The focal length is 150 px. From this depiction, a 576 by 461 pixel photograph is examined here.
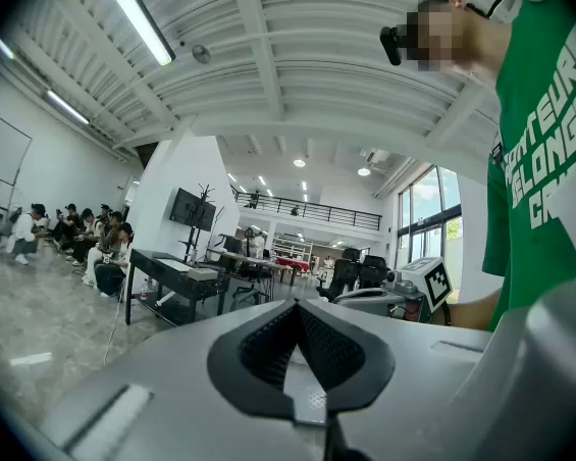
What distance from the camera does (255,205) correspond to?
6569 millimetres

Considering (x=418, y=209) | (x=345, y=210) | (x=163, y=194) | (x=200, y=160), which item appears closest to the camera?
(x=163, y=194)

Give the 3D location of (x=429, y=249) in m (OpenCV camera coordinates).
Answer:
(3.986, 0.584, 3.397)

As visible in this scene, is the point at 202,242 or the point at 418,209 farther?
the point at 418,209

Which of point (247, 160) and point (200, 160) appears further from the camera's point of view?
point (247, 160)

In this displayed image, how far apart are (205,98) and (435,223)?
566.0cm

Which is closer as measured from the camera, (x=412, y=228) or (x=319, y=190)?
(x=412, y=228)

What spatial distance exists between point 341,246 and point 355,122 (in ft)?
17.635

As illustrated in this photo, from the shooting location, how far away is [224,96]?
58.01 inches

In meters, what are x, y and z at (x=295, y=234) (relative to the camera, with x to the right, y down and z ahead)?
(0.299, 0.152, 6.512)

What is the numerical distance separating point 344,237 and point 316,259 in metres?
1.478

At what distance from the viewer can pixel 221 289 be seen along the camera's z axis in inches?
52.31

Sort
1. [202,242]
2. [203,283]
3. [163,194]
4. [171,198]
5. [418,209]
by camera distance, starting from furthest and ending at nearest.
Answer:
[418,209], [202,242], [171,198], [163,194], [203,283]

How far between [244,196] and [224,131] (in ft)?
16.532

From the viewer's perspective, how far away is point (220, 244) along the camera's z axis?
421.6 centimetres

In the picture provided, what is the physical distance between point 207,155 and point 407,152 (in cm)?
395.4

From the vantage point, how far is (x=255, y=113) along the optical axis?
163.5cm

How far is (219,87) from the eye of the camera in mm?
1324

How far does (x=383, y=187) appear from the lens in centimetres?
563.0

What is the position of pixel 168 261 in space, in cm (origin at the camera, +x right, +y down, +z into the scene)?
(-119.8, 32.3, 133.2)

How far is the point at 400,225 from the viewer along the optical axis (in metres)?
5.177

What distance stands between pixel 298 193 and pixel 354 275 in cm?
487.2

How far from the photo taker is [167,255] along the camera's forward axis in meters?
1.533
